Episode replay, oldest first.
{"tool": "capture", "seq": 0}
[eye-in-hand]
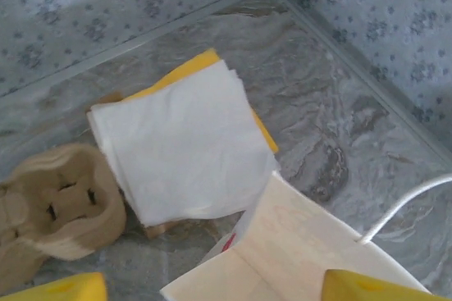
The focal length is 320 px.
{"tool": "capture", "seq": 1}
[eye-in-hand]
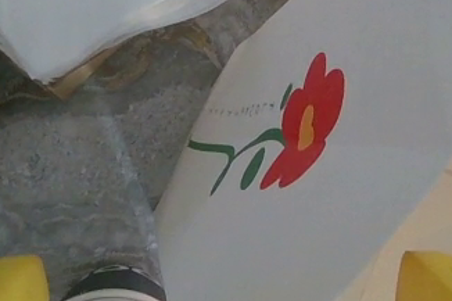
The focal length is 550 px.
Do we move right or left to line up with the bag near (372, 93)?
right
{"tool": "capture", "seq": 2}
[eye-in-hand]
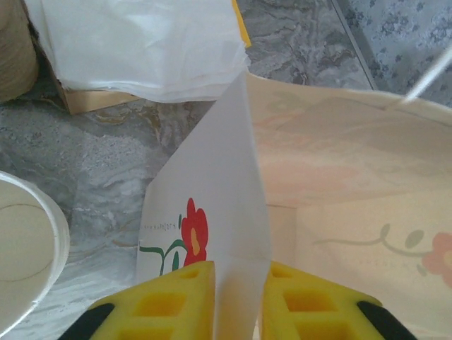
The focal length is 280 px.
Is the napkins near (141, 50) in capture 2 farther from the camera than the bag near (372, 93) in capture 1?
yep
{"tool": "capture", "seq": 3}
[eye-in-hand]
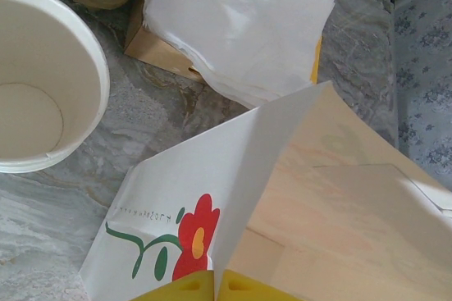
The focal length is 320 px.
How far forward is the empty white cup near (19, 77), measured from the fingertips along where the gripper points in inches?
roughly 6.8 inches
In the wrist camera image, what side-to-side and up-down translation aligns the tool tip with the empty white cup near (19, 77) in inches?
left by 5.6 inches, then up by 1.2 inches
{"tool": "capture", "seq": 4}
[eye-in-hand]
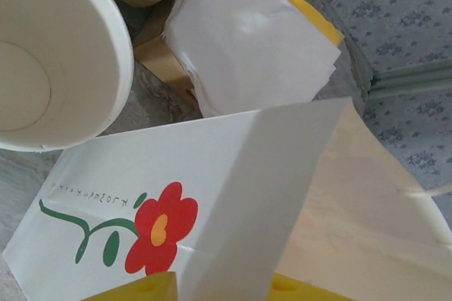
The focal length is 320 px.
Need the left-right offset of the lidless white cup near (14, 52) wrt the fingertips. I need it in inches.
left by 5.3 inches
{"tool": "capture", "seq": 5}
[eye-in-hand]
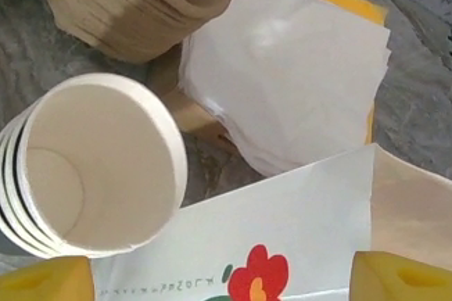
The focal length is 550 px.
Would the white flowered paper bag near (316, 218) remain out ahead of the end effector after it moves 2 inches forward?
yep
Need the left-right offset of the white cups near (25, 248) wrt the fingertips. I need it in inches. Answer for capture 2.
left by 6.7 inches
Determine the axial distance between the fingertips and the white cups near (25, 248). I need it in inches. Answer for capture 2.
roughly 4.2 inches
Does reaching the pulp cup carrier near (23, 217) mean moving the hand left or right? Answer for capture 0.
left
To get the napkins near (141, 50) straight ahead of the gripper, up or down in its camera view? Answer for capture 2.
up
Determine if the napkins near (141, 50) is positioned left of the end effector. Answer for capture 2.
yep
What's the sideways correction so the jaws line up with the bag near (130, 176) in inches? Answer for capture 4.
left by 1.7 inches
